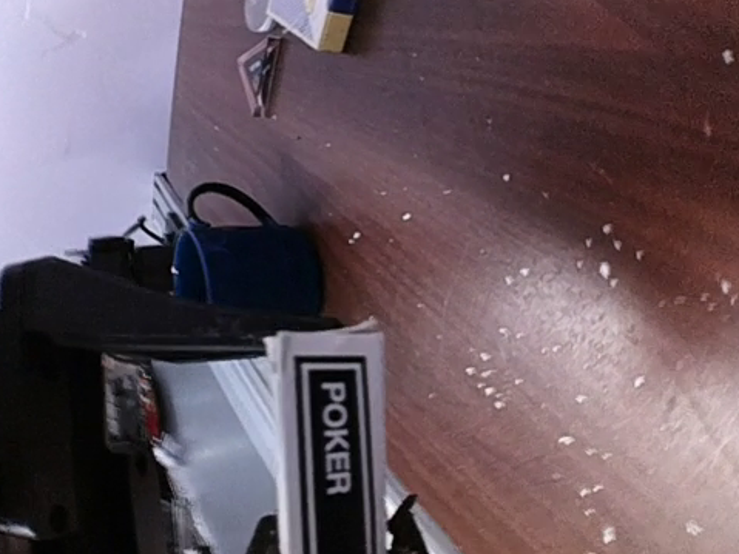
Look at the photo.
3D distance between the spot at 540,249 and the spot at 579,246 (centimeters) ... 2
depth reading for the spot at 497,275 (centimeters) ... 23
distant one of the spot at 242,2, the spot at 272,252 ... spot at 242,2
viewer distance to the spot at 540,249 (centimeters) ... 21
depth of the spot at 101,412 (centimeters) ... 14
